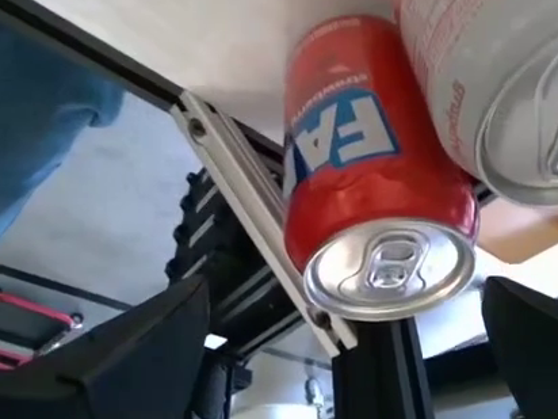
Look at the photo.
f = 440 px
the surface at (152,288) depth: 229.8 cm
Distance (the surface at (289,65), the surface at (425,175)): 10.5 cm
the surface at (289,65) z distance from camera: 21.4 cm
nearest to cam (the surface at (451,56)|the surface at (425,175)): The surface at (451,56)
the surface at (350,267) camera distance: 15.2 cm
